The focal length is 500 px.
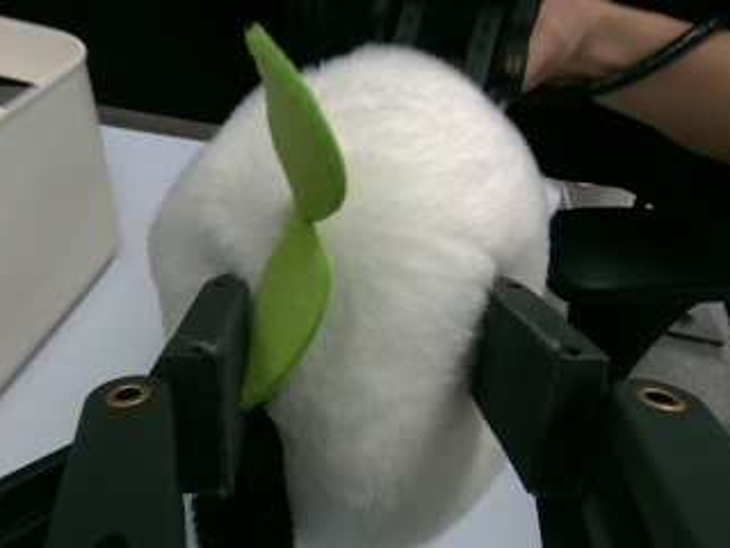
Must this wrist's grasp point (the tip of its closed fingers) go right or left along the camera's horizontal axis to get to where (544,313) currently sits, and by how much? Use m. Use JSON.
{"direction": "right", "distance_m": 0.032}

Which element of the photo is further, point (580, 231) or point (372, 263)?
point (580, 231)

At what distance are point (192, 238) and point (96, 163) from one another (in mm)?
223

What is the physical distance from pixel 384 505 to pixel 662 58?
1.119ft

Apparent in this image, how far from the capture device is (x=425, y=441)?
0.333 feet

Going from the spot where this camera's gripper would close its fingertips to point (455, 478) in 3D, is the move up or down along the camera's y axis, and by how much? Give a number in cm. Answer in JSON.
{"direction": "down", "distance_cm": 4.0}

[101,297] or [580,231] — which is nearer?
[101,297]

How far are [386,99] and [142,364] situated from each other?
0.832 feet

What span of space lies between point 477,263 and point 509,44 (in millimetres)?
169

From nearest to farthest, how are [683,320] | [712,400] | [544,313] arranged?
[544,313] < [712,400] < [683,320]

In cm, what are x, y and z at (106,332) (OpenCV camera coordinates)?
(-16.9, 3.8, 30.7)

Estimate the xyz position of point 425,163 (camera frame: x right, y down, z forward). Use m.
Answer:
(0.012, -0.022, 0.102)

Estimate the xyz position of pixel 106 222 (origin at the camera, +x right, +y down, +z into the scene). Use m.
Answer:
(-0.177, -0.035, 0.322)

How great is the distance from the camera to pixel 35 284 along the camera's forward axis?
26.6 cm

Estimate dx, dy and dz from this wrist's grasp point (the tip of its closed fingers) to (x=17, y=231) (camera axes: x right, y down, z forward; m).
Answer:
(-0.179, -0.029, 0.125)

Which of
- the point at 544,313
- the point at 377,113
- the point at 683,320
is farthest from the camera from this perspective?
the point at 683,320

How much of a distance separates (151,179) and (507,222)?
0.39 meters

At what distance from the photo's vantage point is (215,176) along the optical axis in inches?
4.65

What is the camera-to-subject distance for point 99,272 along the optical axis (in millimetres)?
337

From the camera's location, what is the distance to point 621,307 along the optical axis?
42.8cm

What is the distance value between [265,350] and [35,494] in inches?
1.65

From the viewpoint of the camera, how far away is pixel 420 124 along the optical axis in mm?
107

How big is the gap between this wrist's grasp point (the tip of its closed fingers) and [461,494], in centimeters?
5.3

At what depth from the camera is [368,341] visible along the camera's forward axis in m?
0.10

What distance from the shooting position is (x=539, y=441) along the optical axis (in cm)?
7.7

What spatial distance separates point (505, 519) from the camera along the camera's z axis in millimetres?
269
